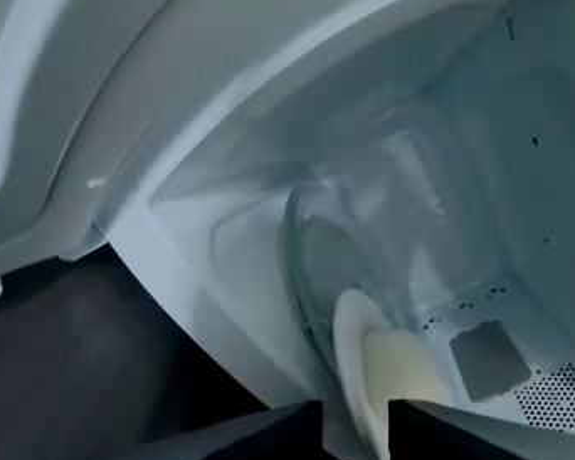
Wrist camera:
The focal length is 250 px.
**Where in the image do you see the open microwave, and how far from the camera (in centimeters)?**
(557, 172), 12.1 cm

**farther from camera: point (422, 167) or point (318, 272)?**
Point (422, 167) lies farther out.

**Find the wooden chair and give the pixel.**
This image doesn't seem to have a wooden chair in it.

